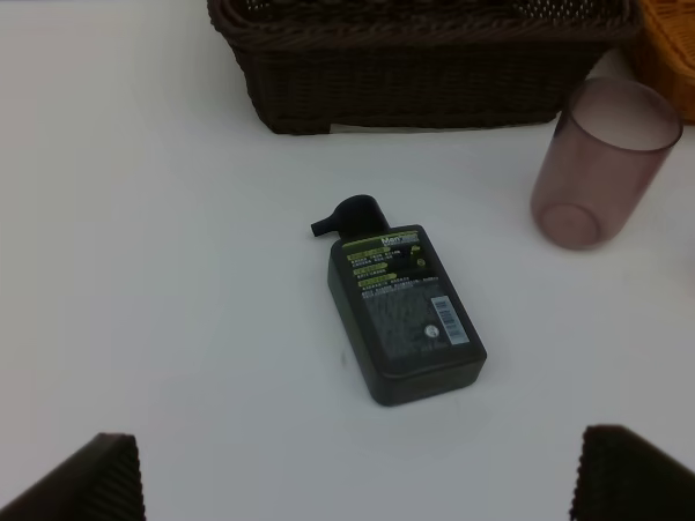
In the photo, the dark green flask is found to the right of the gripper.
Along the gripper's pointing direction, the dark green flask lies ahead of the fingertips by 25 centimeters.
